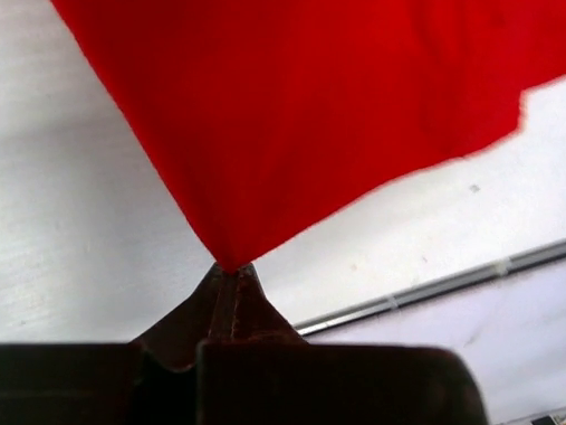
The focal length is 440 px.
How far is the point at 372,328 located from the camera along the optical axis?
0.25m

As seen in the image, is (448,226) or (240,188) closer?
(240,188)

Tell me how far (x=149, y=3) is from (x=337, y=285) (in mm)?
153

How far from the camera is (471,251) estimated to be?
228 millimetres

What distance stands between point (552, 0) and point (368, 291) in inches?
5.59

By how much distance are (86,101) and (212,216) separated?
1.94 inches

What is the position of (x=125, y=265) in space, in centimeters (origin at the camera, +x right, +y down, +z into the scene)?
(-5.7, 1.9, 15.5)

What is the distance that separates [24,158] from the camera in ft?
0.37

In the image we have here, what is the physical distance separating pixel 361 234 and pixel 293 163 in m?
0.06

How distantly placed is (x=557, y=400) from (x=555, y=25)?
2.045ft

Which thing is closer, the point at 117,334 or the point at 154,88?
the point at 154,88

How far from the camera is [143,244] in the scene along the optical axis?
0.493ft

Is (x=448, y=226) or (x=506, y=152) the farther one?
(x=448, y=226)

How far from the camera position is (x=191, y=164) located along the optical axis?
0.407 ft

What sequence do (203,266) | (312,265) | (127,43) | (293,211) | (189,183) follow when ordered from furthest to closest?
(312,265)
(203,266)
(293,211)
(189,183)
(127,43)

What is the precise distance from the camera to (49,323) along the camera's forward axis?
0.17 meters

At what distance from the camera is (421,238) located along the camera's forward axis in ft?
0.67

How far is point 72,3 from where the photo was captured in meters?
0.09

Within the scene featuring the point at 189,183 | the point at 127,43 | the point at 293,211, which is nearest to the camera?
the point at 127,43

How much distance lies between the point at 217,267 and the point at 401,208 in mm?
87

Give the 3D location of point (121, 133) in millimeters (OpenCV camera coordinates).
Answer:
(-44, -22, 117)

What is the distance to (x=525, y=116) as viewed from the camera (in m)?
0.17

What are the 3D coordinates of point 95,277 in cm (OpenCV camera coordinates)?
(-6.8, 2.4, 15.4)
